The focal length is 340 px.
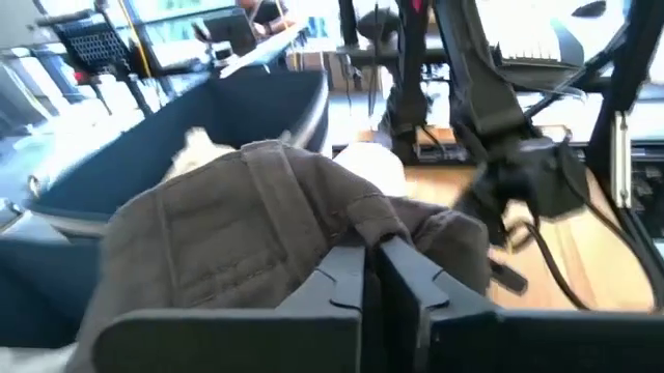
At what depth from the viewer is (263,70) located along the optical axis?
0.596 m

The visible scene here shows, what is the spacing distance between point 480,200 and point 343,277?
360mm

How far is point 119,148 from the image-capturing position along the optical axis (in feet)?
1.588

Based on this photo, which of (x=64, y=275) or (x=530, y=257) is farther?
(x=530, y=257)

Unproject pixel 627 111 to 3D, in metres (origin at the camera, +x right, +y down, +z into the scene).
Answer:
(0.491, -0.132, 0.558)

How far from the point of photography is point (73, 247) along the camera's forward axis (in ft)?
1.021

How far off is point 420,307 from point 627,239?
618mm

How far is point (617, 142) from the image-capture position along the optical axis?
1.860ft

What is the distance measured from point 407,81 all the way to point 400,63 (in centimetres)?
3.4

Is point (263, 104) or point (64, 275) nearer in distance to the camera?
point (64, 275)

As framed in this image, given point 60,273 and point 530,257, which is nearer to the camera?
point 60,273

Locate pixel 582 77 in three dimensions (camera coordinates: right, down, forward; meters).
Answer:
(0.411, -0.188, 0.551)

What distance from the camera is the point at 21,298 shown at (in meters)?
0.363

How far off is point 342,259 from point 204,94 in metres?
0.643

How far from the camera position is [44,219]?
0.334 metres

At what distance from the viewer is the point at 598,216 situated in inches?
21.50

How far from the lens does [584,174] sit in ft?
1.076
